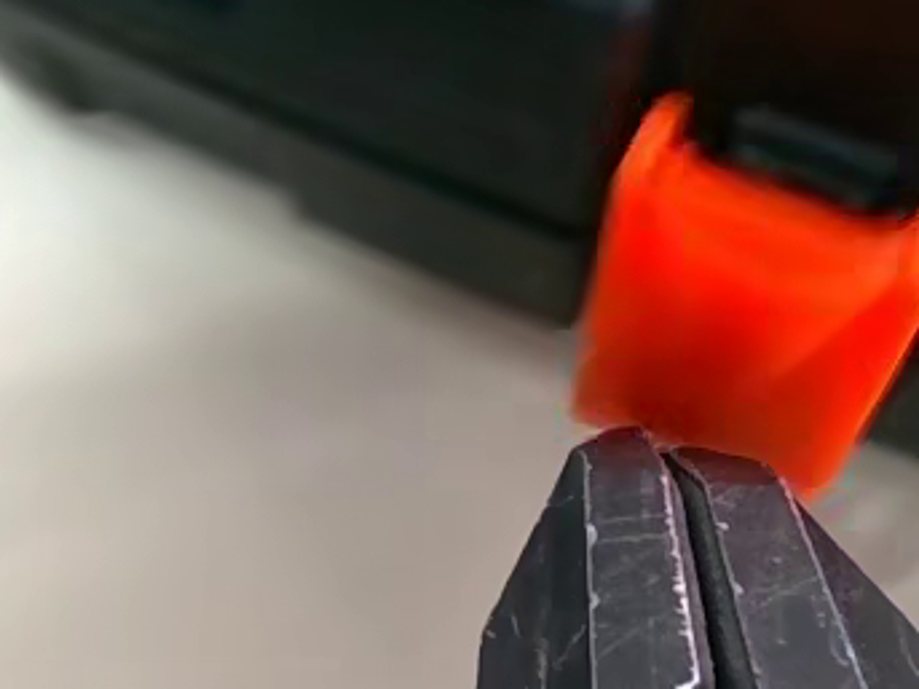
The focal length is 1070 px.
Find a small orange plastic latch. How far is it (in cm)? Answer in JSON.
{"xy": [754, 312], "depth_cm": 8.8}
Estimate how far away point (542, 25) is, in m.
0.088
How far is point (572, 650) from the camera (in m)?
0.066
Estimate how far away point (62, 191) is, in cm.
13.7
